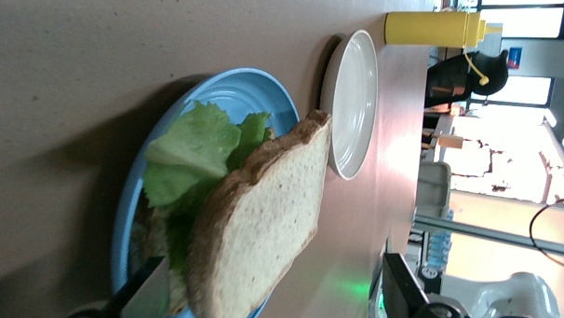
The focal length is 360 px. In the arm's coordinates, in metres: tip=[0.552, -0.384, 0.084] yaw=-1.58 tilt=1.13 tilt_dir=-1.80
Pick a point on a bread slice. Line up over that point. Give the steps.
Bread slice: at (257, 220)
Spot straight below the gripper: (244, 252)
Gap right in the image ≈ 0.011 m
Gap up in the image ≈ 0.011 m
Image right, in the arm's axes = (cos(yaw), sin(yaw)) = (cos(-1.58), sin(-1.58)) = (-0.009, -1.000)
Image up, in the arm's axes = (-sin(yaw), cos(yaw)) = (1.000, -0.009)
Move = gap right · image right + gap up · image up = 0.011 · (-0.009, -1.000) + 0.011 · (1.000, -0.009) = (0.011, -0.011) m
Goal = tip + move = (0.552, -0.384) + (0.011, -0.011) = (0.563, -0.395) m
Distance to move = √(0.011² + (-0.011)²) = 0.016 m
Lined up before moving (within 0.02 m)? 0.016 < 0.02, so yes
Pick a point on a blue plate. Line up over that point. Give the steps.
Blue plate: at (243, 91)
Spot straight below the gripper: (244, 252)
Gap right in the image ≈ 0.101 m
Gap up in the image ≈ 0.055 m
Image right, in the arm's axes = (cos(yaw), sin(yaw)) = (cos(-1.58), sin(-1.58)) = (-0.009, -1.000)
Image up, in the arm's axes = (-sin(yaw), cos(yaw)) = (1.000, -0.009)
Move = gap right · image right + gap up · image up = 0.101 · (-0.009, -1.000) + 0.055 · (1.000, -0.009) = (0.054, -0.101) m
Goal = tip + move = (0.552, -0.384) + (0.054, -0.101) = (0.606, -0.485) m
Distance to move = √(0.054² + (-0.101)²) = 0.115 m
Lined up before moving (within 0.02 m)? 0.115 ≥ 0.02, so no
